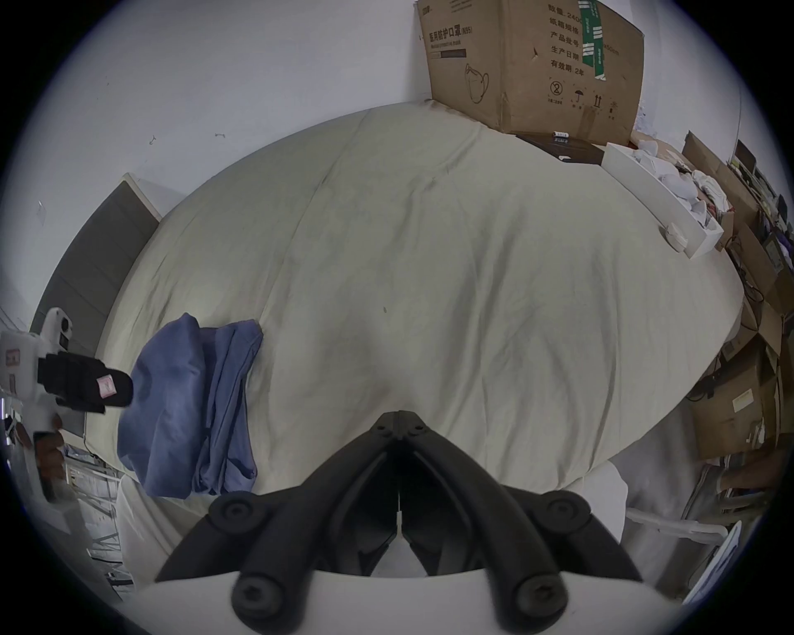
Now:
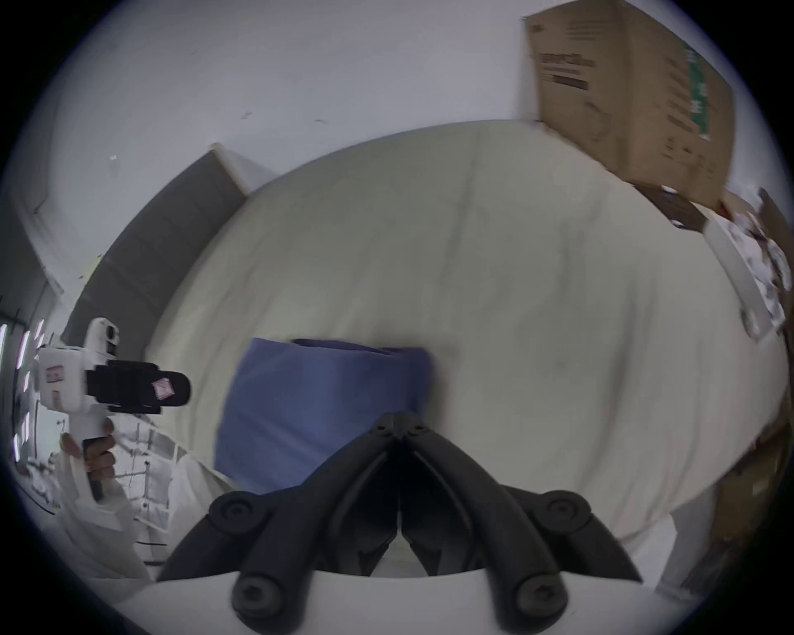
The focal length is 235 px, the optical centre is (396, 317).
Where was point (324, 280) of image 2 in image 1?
[203, 286]
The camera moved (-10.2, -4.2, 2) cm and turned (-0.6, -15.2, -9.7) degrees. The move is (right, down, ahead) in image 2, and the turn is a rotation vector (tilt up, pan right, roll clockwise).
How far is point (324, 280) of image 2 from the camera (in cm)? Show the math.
Match in image 1: (203, 286)
Lens distortion: too large to triangulate
Depth ≈ 34.9 cm
